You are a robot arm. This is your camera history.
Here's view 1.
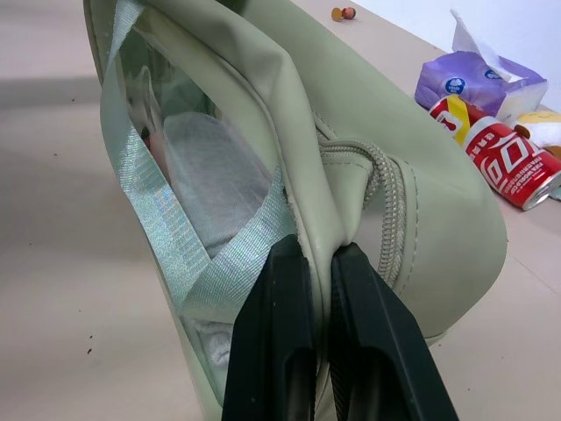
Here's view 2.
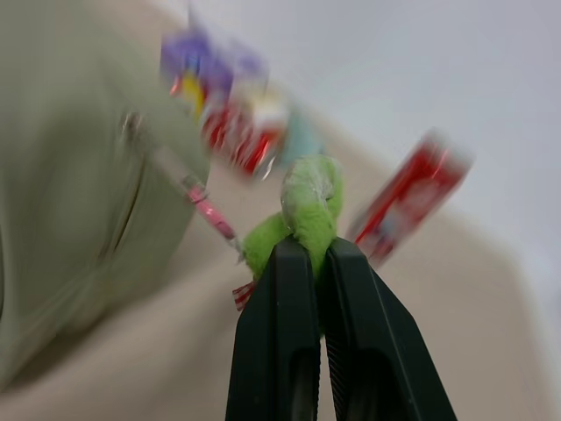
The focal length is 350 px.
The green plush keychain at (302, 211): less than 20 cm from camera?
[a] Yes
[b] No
a
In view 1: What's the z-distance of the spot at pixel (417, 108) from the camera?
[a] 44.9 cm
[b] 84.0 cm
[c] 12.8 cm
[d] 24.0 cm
c
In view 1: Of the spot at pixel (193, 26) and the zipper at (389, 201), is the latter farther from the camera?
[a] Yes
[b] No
b
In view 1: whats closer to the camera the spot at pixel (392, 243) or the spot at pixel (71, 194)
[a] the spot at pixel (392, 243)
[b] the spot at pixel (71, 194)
a
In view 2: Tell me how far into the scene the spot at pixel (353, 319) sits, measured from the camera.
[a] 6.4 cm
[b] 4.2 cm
a
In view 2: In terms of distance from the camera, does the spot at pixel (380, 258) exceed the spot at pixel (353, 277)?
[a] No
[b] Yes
b
